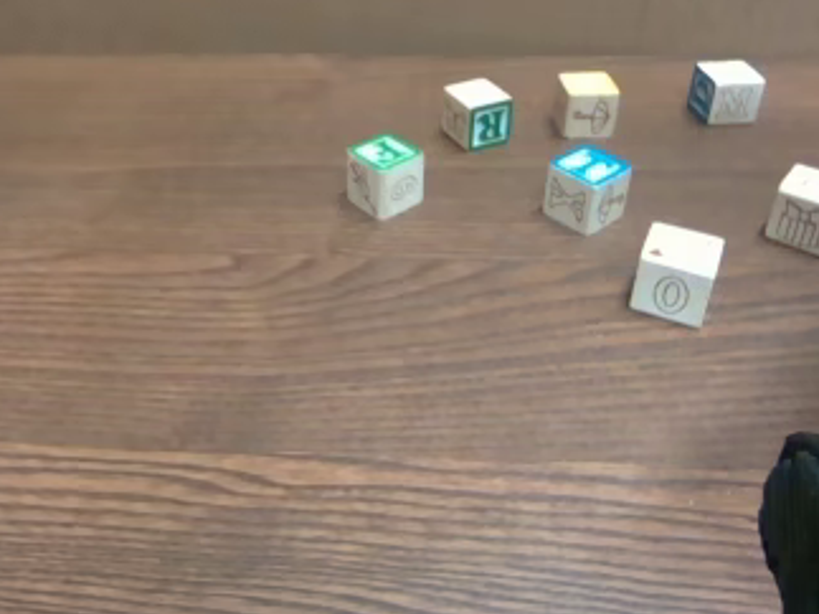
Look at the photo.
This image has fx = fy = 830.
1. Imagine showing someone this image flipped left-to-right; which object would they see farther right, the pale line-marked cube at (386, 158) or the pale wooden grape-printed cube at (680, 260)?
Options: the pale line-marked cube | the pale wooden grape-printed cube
the pale line-marked cube
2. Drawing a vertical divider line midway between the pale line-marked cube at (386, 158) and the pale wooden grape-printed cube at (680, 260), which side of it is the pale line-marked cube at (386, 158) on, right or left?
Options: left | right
left
